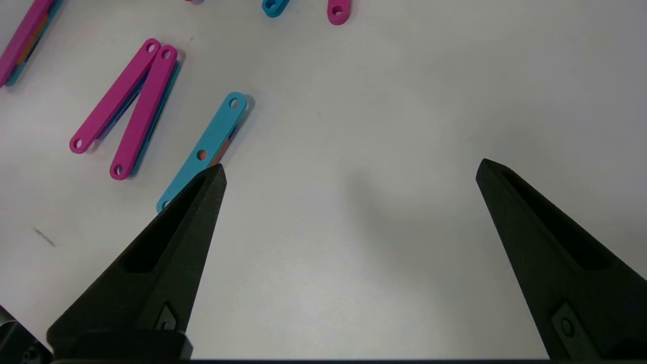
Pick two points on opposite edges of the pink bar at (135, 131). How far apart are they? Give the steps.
True size ~ 12.8 cm
Endpoints: (116, 179), (171, 46)
Size in pixels = sqrt((171 - 116)**2 + (179 - 46)**2) = 144 px
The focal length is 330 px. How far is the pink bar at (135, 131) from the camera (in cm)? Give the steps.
Depth = focal length * true size / size in pixels = 330 * 12.8 / 144 = 29.3 cm
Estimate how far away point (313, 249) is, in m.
0.242
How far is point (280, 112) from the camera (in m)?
0.270
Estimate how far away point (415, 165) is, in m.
0.236
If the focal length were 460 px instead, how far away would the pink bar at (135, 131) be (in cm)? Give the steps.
Depth = focal length * true size / size in pixels = 460 * 12.8 / 144 = 40.9 cm
